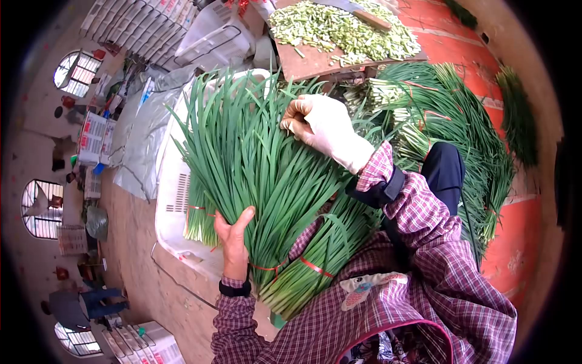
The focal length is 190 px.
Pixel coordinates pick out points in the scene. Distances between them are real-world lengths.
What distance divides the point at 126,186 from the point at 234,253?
0.970 meters

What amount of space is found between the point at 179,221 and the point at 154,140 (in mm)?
399

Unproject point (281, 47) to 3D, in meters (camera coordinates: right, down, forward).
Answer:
(-0.013, -0.406, 0.447)

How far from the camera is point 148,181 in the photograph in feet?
2.206

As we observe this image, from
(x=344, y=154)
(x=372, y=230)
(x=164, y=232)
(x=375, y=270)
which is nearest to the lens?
(x=344, y=154)

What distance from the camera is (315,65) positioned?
0.402m

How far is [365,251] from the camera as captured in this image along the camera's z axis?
38.6 centimetres

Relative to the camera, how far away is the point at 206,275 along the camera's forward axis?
496 mm

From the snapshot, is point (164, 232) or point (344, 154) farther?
point (164, 232)

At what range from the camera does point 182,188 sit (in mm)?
755

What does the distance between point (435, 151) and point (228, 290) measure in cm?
61.1

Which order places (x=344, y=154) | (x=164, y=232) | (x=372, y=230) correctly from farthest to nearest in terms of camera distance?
(x=164, y=232) → (x=372, y=230) → (x=344, y=154)

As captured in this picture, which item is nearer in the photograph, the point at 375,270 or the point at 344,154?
the point at 344,154

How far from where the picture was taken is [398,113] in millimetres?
521

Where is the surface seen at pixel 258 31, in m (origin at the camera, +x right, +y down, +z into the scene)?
(-0.186, -1.054, 0.954)

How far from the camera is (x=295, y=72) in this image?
41.6 cm

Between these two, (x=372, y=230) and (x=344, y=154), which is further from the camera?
(x=372, y=230)

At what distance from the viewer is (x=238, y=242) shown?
330 millimetres

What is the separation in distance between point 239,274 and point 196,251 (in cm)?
41.3

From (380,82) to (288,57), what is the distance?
0.941ft

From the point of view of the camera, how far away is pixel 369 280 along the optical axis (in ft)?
0.839

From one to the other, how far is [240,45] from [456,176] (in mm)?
1167

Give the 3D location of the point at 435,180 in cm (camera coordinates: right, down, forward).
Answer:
(37.5, -0.9, 35.3)
